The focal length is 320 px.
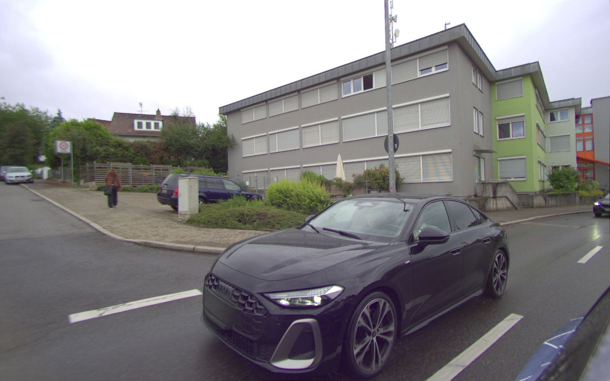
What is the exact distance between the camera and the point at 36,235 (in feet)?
25.6

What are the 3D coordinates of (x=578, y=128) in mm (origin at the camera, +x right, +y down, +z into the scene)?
(34633, -6990, 39319)

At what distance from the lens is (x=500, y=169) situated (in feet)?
84.1

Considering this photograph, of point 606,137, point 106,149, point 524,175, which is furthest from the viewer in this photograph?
point 606,137

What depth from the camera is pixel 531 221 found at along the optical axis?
47.3 ft

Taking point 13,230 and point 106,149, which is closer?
point 13,230

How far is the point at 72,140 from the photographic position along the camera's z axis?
83.5 ft

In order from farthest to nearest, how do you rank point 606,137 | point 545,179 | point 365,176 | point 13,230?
point 606,137
point 545,179
point 365,176
point 13,230

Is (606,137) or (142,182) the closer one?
(142,182)

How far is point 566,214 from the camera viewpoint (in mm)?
18440

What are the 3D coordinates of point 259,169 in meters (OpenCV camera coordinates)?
(-3.97, -1.62, 29.85)

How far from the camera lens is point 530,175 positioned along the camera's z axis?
24.3 meters

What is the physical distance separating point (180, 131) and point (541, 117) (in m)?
34.2

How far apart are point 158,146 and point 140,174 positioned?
5449 millimetres

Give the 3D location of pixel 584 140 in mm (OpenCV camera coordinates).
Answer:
(35160, -5494, 39064)

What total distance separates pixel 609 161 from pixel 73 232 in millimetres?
50245

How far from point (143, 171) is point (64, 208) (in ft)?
55.6

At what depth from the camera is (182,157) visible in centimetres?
3127

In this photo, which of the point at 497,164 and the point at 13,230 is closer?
the point at 13,230

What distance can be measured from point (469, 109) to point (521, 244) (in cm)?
1412

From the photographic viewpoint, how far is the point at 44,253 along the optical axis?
246 inches

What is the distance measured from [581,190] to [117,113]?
5201 cm

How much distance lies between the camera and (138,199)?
16.6m
